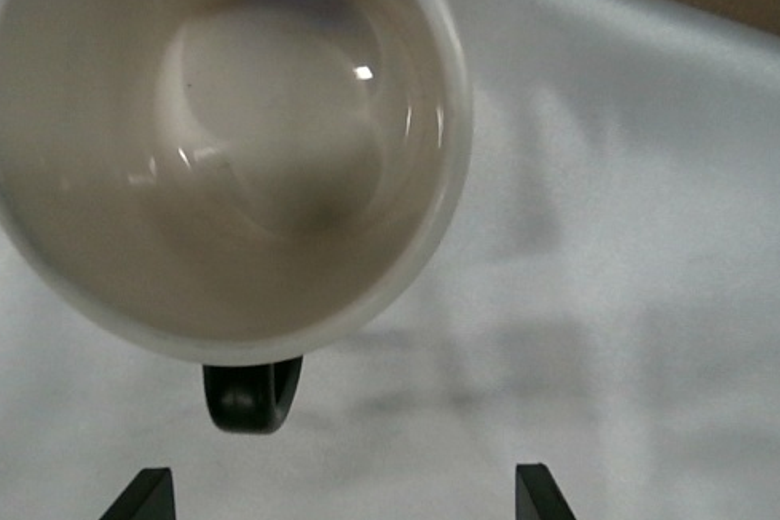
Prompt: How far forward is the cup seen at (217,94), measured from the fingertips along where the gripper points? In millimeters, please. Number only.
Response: 46

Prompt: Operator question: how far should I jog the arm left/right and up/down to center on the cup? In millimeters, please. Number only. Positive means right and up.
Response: (-43, +106)

